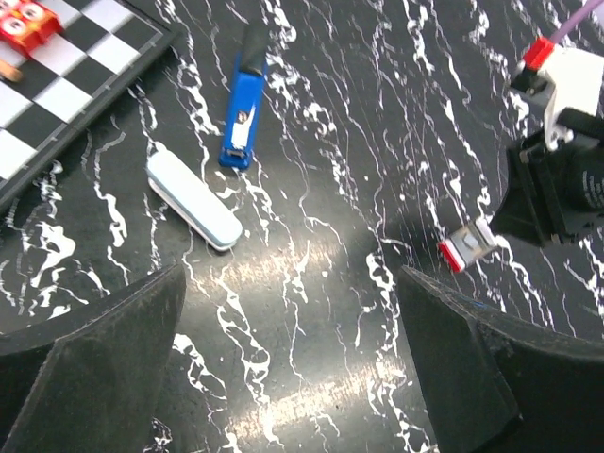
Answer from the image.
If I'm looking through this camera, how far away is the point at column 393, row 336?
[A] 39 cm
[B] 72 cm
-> [A]
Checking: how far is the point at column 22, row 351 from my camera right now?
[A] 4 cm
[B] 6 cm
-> [B]
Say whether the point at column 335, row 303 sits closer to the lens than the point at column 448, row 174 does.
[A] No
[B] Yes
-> [B]
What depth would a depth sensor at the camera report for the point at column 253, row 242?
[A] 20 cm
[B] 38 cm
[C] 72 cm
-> [B]
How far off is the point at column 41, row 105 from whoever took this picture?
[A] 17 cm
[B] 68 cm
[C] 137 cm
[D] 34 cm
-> [D]
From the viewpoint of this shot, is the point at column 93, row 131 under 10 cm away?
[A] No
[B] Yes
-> [A]
